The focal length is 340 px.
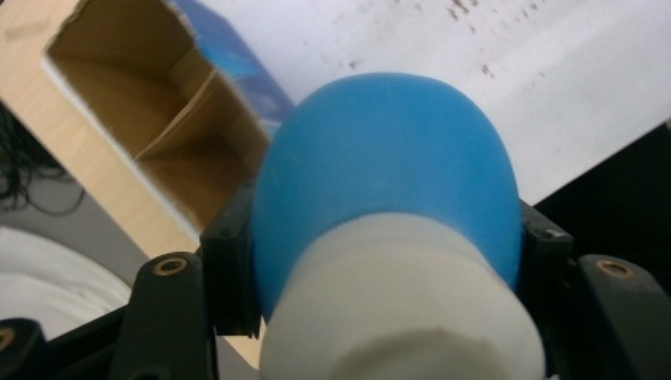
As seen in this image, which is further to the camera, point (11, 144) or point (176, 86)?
point (11, 144)

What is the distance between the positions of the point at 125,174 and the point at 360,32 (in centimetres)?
35.5

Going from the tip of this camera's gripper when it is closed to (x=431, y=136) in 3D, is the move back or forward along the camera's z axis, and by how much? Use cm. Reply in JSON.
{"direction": "back", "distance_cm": 3.1}

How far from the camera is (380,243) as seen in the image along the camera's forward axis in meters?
0.059

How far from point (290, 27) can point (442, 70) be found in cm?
17.6

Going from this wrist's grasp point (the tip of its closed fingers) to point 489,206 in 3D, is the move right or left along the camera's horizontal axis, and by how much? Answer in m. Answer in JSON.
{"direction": "right", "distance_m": 0.030}

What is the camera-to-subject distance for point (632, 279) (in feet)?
0.223

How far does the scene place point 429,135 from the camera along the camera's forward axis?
0.251 ft

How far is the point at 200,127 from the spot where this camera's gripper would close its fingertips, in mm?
249

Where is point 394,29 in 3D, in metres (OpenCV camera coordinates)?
(0.064, -0.175, 0.372)

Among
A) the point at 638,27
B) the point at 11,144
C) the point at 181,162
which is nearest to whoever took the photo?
the point at 181,162

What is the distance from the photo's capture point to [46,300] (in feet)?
3.923

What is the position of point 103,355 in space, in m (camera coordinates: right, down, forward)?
(-0.045, 0.032, 0.066)

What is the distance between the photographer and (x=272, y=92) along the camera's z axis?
349 mm

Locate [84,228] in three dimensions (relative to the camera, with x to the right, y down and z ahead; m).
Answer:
(-0.875, 0.134, 1.187)

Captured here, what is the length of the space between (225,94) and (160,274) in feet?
0.815

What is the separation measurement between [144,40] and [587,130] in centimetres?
47.1

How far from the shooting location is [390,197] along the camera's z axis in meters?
0.071

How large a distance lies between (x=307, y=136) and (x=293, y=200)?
15mm

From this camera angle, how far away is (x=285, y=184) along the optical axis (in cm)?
7.9

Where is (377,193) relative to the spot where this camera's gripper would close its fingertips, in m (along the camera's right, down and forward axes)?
(0.004, 0.005, -0.037)

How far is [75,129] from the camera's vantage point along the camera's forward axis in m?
0.449

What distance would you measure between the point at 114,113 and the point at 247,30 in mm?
181

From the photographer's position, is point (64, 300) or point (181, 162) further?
point (64, 300)

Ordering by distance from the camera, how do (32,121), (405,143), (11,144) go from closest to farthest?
(405,143), (32,121), (11,144)

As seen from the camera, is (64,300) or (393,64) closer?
(393,64)

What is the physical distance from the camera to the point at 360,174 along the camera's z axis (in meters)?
0.072
